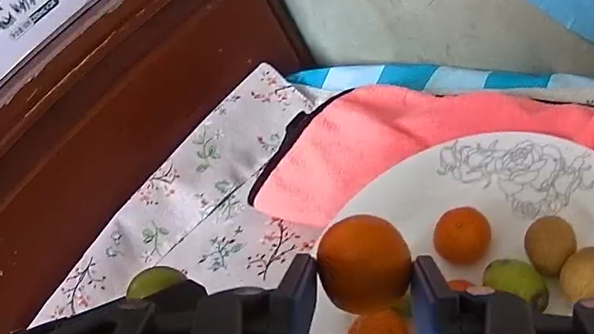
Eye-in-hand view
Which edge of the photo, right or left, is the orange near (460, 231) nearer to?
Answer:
Right
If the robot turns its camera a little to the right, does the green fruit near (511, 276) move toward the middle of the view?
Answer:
Yes
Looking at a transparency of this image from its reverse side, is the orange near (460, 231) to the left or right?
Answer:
Left
